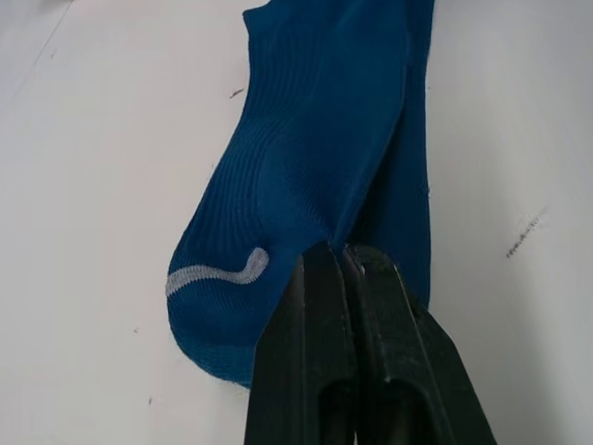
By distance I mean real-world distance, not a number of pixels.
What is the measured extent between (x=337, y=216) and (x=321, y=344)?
0.060 meters

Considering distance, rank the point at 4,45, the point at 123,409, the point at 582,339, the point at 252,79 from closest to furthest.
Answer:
the point at 582,339 < the point at 123,409 < the point at 252,79 < the point at 4,45

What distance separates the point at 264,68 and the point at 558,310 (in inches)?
5.93

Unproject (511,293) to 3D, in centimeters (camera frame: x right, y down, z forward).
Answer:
(6.1, 2.0, 11.5)

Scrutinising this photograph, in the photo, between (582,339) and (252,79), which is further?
(252,79)

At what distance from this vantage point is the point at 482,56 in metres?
0.157

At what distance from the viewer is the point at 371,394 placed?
0.199ft

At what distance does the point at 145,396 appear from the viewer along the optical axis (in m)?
0.146

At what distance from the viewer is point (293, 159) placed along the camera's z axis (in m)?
0.136

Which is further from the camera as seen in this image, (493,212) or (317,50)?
(317,50)

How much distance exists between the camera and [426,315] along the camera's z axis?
0.068 m

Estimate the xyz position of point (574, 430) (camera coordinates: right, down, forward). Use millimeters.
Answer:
(65, 49, 96)

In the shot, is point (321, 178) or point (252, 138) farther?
point (252, 138)

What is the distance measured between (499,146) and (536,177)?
1.7cm

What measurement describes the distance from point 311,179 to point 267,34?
0.349 ft

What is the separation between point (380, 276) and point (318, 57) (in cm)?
13.5

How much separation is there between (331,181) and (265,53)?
0.320ft

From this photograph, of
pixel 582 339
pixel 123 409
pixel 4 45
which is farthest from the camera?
pixel 4 45

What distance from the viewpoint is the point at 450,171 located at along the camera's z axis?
13.9 cm

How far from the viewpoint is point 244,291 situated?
12.3 cm

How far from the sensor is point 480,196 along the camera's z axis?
0.131 meters

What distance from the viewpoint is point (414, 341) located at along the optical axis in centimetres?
6.3

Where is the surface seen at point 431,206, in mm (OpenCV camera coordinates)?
(44, -5, 134)
